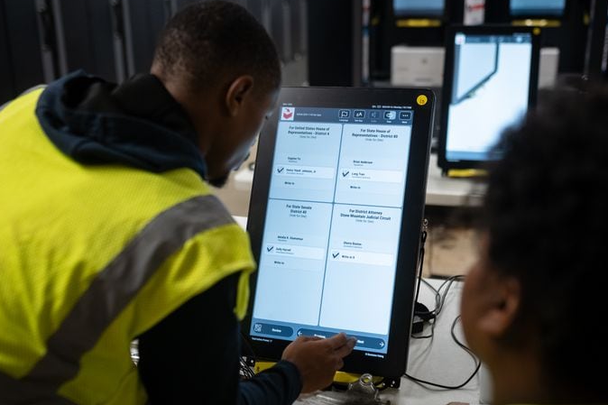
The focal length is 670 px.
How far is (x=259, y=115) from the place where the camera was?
98cm

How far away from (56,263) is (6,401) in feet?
0.57

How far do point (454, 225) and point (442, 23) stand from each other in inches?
145

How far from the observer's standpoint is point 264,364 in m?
1.11

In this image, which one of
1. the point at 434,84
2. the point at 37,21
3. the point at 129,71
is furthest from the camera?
the point at 129,71

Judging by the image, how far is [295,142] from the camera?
1128 mm

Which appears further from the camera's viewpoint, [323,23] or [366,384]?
[323,23]

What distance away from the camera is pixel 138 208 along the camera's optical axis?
28.8 inches

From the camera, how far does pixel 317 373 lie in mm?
980

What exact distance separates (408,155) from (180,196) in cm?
44

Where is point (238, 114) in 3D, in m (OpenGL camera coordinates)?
(-0.09, 0.12, -0.95)

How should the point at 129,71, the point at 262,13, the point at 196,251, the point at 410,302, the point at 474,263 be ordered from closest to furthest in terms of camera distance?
1. the point at 474,263
2. the point at 196,251
3. the point at 410,302
4. the point at 129,71
5. the point at 262,13

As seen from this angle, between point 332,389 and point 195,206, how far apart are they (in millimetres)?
472

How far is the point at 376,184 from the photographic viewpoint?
108cm

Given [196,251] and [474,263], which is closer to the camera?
[474,263]

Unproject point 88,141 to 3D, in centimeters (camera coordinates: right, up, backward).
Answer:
(-25, 7, -78)

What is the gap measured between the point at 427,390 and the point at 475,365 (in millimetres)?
118

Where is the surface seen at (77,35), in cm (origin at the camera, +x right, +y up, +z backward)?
(-122, 89, -359)

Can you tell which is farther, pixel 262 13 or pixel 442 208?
pixel 262 13

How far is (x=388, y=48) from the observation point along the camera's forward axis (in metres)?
4.44

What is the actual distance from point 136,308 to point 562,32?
4.02 meters

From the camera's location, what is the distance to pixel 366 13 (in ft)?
14.1

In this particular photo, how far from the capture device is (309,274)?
3.57 ft
